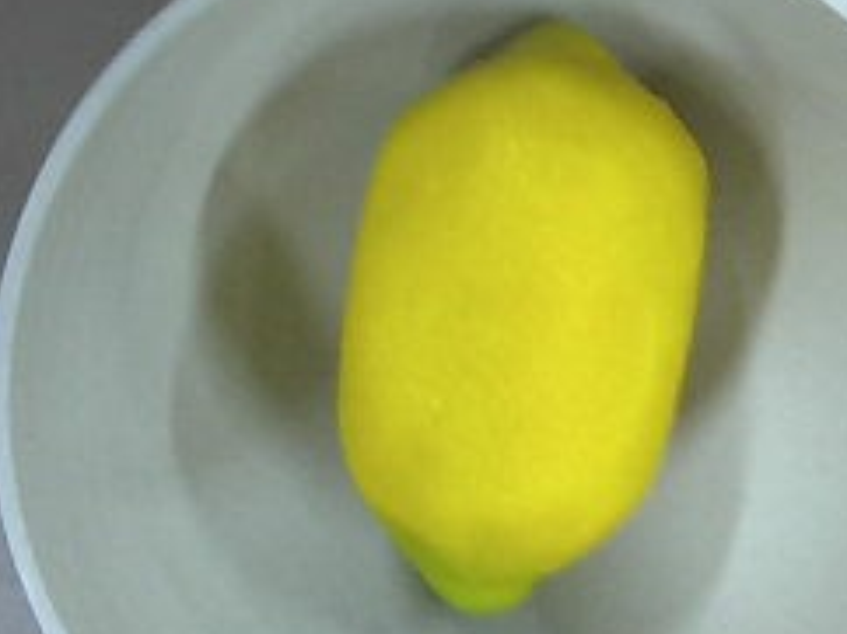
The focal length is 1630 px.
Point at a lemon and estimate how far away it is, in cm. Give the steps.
Position in the image: (526, 253)
Edge pixels: (470, 611), (567, 27)
Size in the image = √((567 - 470)² + (611 - 27)²) = 592 px
Physical size ≈ 9.8 cm
Depth = focal length × physical size / size in the image = 1630 × 9.8 / 592 = 27.0 cm
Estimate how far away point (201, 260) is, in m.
0.278
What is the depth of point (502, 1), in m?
0.267
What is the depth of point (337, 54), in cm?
27.0
